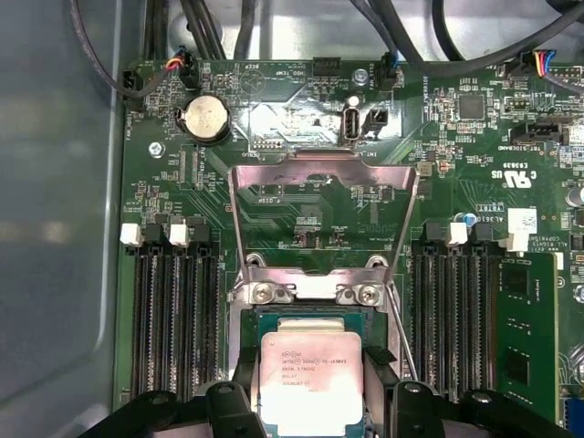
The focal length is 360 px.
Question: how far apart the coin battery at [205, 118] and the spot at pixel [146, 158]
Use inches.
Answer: approx. 1.3 inches

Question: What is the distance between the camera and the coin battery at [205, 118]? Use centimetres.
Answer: approx. 16.3 centimetres

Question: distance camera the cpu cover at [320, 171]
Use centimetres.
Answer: approx. 16.4 centimetres

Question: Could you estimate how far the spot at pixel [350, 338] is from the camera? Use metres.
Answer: approx. 0.156 metres

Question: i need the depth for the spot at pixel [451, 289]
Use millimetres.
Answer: approx. 160 millimetres

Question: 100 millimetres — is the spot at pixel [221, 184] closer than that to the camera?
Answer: no

